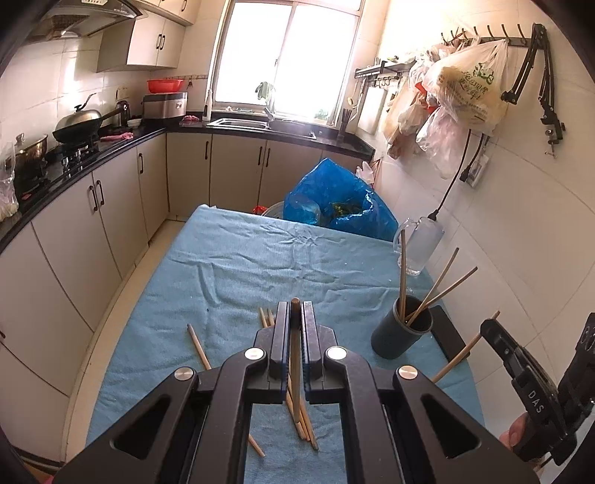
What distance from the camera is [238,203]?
1636mm

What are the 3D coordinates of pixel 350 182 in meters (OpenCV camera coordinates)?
(0.221, -0.264, 0.875)

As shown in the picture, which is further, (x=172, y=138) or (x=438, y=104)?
(x=172, y=138)

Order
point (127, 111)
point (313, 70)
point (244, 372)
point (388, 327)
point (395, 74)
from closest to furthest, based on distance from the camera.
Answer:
point (244, 372) < point (388, 327) < point (395, 74) < point (127, 111) < point (313, 70)

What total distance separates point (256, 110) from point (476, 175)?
1.836 metres

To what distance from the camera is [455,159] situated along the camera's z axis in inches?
23.68

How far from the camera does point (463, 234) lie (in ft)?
1.943

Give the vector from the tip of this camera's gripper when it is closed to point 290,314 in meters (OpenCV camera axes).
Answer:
(-0.002, -0.002, -0.018)

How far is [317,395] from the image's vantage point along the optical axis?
0.218 feet

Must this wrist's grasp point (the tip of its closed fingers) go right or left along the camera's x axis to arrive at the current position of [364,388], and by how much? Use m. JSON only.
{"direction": "right", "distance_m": 0.022}

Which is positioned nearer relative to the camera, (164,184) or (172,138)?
(172,138)

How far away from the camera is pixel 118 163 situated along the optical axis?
844 millimetres

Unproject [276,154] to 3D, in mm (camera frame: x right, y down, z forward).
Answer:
(-122, -621, 1411)

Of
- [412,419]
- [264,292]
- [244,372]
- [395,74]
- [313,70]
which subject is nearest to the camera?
[412,419]

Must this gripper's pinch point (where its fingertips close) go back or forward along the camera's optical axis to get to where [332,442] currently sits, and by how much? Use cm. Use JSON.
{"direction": "forward", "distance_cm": 10.6}

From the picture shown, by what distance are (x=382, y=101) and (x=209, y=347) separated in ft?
5.371

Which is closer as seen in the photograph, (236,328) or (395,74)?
(236,328)

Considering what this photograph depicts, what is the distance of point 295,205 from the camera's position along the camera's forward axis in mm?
821

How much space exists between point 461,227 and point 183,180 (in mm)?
1697

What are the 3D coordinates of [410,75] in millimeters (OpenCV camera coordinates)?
(479, -720, 656)

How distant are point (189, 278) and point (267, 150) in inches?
47.26

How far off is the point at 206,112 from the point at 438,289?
1.847 meters

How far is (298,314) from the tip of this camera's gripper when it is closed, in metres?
0.014

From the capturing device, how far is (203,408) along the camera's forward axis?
6.1 centimetres

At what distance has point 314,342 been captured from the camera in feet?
0.283

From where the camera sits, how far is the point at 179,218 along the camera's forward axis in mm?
1709

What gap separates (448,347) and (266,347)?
0.505m
